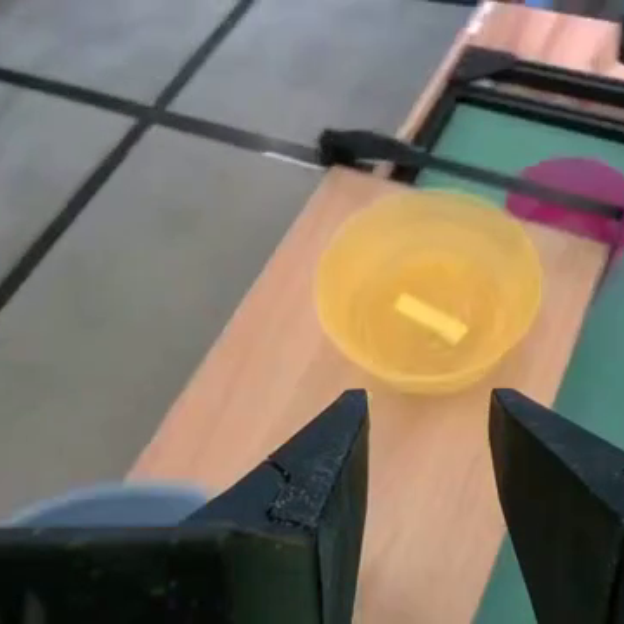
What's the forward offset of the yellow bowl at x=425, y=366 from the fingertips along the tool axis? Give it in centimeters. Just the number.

19.0

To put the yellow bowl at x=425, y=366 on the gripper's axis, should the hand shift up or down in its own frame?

down

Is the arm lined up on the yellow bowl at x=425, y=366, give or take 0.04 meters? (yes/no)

no

